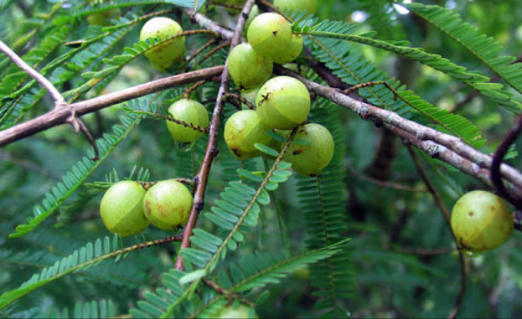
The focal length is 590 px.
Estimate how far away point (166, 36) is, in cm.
35.6
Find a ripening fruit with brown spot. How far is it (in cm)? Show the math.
Pixel: (481, 221)
Opposite edges: (453, 207), (509, 235)
Span in the image = √((509 − 453)² + (235 − 207)²) = 63 px
Real span ≈ 2.9 cm
Distance = focal length × real span / span in the image = 590 × 2.9 / 63 = 27.2 cm
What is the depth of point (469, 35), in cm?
34.6
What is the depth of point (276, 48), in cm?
31.7
